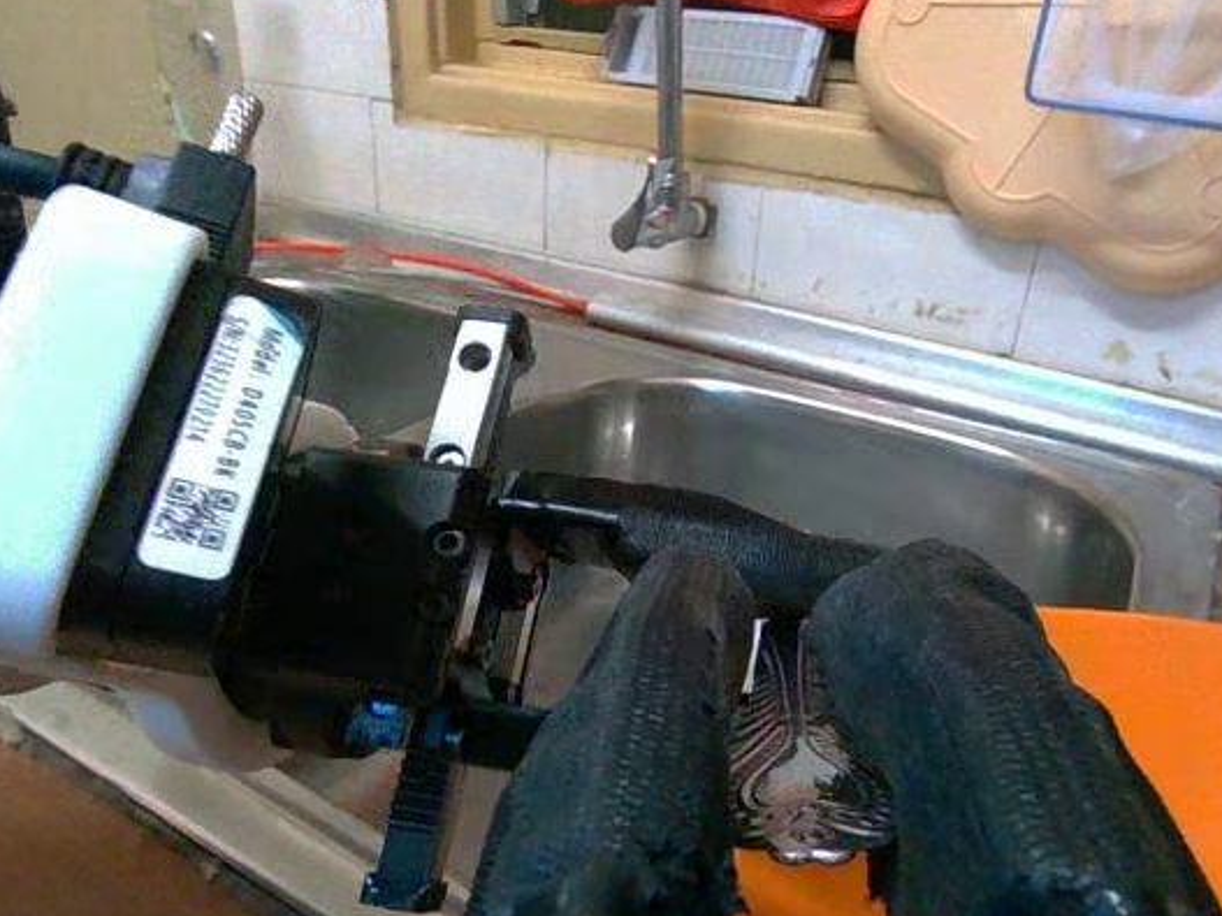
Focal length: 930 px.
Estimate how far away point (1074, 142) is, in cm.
50.9
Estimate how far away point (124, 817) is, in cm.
24.4
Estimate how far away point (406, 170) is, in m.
0.792
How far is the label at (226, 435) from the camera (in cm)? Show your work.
True span: about 3.1 cm
Edge pixels: (179, 573), (270, 310)
Span in the image = sqrt((270 - 179)^2 + (573 - 310)^2) = 278 px
Distance from the camera = focal length * true span / span in the image = 930 * 3.1 / 278 = 10.4 cm
